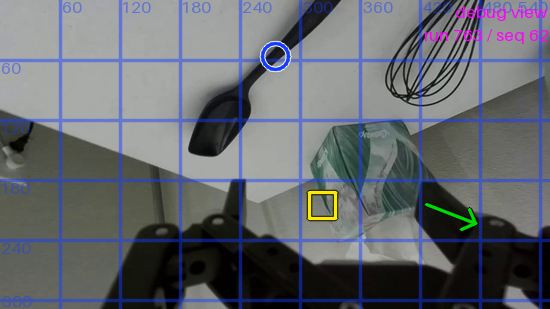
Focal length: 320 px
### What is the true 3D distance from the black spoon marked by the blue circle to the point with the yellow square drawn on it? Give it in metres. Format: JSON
{"estimate_m": 0.533}

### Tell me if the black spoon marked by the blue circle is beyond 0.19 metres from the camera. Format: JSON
{"estimate": true}

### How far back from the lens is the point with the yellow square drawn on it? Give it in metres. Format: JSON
{"estimate_m": 0.752}

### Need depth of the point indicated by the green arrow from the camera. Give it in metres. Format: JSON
{"estimate_m": 0.119}

